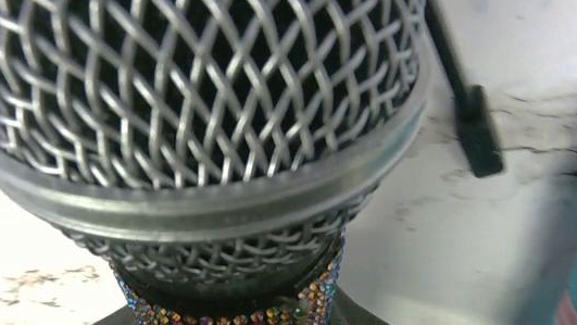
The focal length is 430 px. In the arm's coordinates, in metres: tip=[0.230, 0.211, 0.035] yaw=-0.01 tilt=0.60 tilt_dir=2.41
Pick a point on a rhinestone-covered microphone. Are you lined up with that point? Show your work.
Rhinestone-covered microphone: pixel (199, 116)
Spot straight below the gripper: (273, 252)
Error right in the image: about 0.033 m, after correcting for the viewing angle (in raw pixels, the point is left of the landing spot)
Error up in the image: about 0.075 m
Image right, in the arm's axes = (cos(yaw), sin(yaw)) = (cos(-0.01), sin(-0.01)) = (1.000, -0.010)
Image up, in the arm's axes = (-sin(yaw), cos(yaw)) = (0.010, 1.000)
Move = error right * image right + error up * image up = 0.033 * (1.000, -0.010) + 0.075 * (0.010, 1.000) = (0.034, 0.075) m
New position = tip + move = (0.230, 0.211) + (0.034, 0.075) = (0.264, 0.286) m
Length of the move = sqrt(0.034^2 + 0.075^2) = 0.082 m
Lined up (within 0.02 m)? 0.082 >= 0.02, so no
